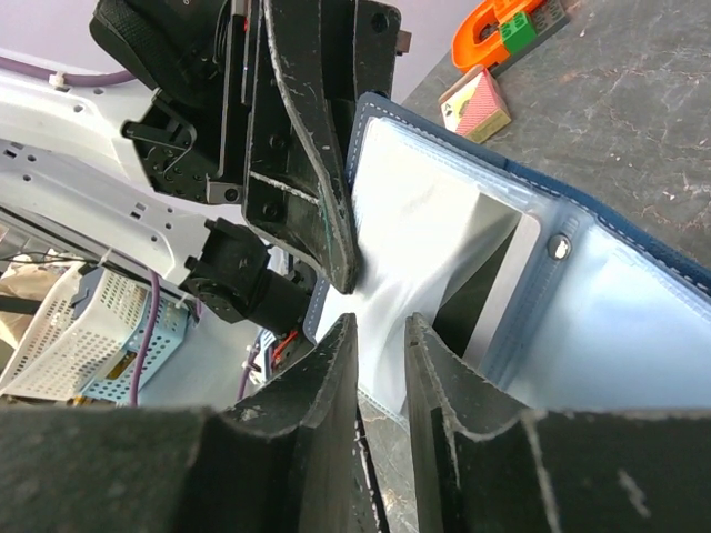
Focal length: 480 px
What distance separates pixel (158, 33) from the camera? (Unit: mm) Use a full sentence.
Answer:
In this image, the depth of pixel (158, 33) is roughly 246mm.
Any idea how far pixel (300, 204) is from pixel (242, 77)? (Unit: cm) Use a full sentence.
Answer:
The Euclidean distance from pixel (300, 204) to pixel (242, 77) measures 5.9cm.
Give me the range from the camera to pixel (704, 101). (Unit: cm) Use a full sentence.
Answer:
Measured from the camera, pixel (704, 101) is 30.9cm away.
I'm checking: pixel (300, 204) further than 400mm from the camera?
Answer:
Nope.
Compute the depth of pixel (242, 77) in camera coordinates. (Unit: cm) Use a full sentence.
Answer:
In camera coordinates, pixel (242, 77) has a depth of 20.5cm.
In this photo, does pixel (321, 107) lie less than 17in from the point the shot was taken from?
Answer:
Yep.
